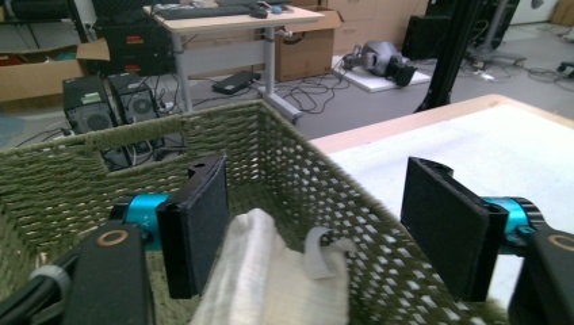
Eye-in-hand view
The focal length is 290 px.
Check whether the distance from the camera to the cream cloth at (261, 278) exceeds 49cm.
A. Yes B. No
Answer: B
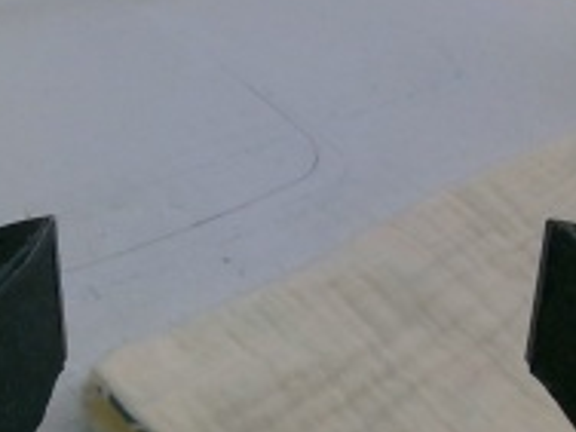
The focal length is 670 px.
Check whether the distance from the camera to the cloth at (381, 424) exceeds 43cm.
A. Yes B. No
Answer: B
